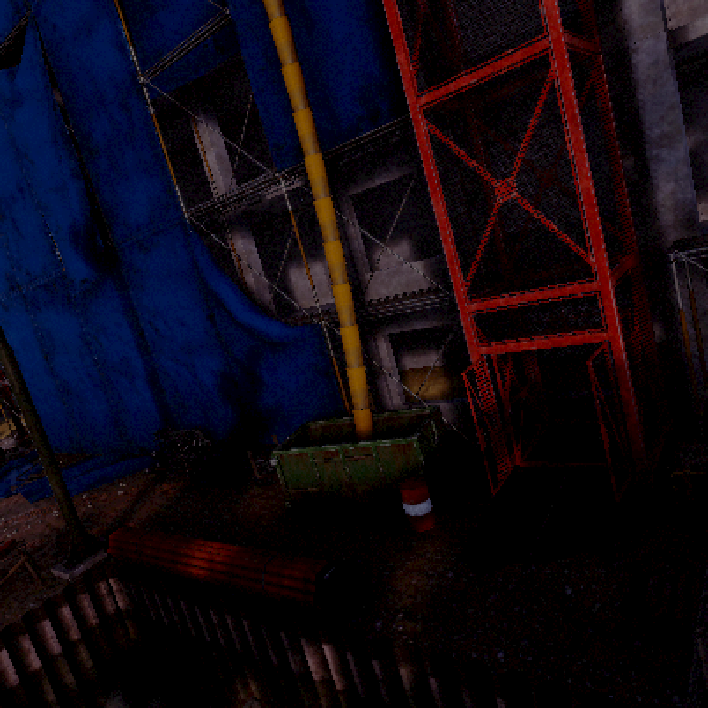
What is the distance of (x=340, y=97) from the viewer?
1278 centimetres

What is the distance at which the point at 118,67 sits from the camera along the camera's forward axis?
642 inches

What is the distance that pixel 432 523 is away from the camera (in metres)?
11.4

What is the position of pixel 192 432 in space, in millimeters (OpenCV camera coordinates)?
(-5458, 2647, 18444)

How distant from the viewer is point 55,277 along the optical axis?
867 inches

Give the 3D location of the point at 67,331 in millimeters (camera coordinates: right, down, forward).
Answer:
(-12139, -912, 22819)

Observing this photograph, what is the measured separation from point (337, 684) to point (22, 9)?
21839 millimetres

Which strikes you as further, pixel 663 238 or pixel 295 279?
pixel 295 279

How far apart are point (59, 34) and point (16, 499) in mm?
16851

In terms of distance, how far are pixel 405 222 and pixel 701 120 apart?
834cm

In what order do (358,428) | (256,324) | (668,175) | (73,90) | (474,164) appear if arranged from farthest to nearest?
1. (73,90)
2. (256,324)
3. (358,428)
4. (668,175)
5. (474,164)

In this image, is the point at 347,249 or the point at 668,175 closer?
the point at 668,175

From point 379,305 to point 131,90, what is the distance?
32.5ft

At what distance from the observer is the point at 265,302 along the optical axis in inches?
739

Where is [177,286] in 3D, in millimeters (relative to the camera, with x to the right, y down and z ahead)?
(-5818, -2192, 17943)

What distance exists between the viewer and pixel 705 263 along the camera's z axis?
11.8 m

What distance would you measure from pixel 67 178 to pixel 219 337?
25.7 feet

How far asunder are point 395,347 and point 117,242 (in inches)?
419

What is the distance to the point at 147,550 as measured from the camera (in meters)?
12.3

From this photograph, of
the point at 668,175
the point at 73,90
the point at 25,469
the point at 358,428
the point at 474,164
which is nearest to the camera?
the point at 474,164

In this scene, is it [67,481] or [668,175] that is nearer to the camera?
[668,175]

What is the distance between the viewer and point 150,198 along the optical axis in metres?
17.3

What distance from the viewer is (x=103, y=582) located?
13392 mm
